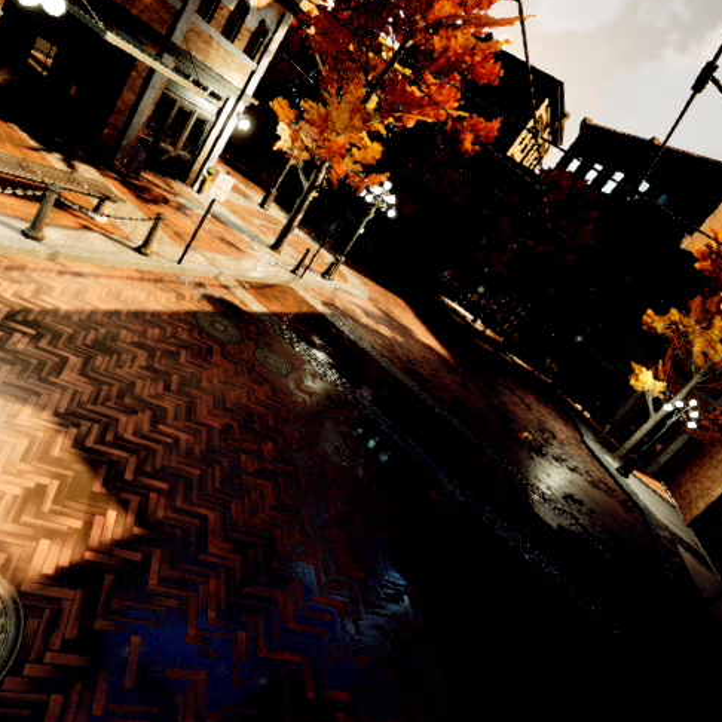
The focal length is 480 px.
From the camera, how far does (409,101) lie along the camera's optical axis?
1228cm

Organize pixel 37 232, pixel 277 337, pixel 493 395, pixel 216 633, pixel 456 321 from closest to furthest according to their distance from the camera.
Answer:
pixel 216 633 → pixel 37 232 → pixel 277 337 → pixel 493 395 → pixel 456 321

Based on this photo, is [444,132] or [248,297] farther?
[444,132]

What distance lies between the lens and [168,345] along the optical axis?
22.7 feet

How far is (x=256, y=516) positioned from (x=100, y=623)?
193 cm

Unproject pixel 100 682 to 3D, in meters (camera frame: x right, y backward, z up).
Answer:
(-1.71, -3.19, -2.09)

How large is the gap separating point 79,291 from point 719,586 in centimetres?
1718

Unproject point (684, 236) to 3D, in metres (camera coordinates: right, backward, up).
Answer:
(16.92, -25.02, 6.59)

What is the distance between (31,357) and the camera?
5.09 meters

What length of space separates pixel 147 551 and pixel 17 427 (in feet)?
5.49

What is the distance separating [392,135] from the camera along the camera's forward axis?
34.3 metres

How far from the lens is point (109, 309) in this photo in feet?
22.1

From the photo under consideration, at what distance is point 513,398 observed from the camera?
18.8 metres

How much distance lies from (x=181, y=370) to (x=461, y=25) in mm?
10993

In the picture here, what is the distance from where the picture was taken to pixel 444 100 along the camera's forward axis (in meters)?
11.8

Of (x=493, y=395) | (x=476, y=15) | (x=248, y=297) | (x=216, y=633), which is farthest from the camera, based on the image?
(x=493, y=395)

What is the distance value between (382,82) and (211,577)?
12.2 metres

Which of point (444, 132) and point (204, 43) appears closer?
point (204, 43)

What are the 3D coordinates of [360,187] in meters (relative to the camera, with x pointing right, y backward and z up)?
(-0.05, -13.18, 4.92)

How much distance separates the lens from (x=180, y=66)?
12106 millimetres

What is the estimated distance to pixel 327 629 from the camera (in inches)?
182

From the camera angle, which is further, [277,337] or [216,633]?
[277,337]

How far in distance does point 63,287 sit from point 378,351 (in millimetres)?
7999
